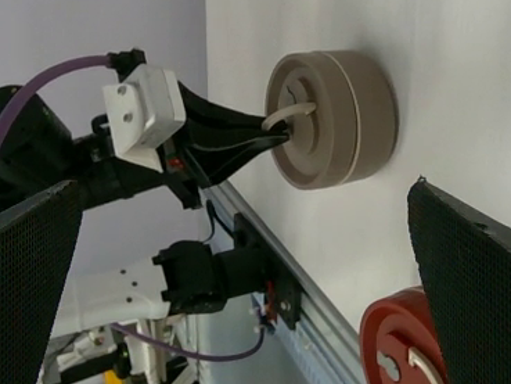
[INFO] the red lid near <407, 379> lateral offset from jaws (inches): 4.2 right
[INFO] the red lid near <407, 379> depth (inches): 14.3
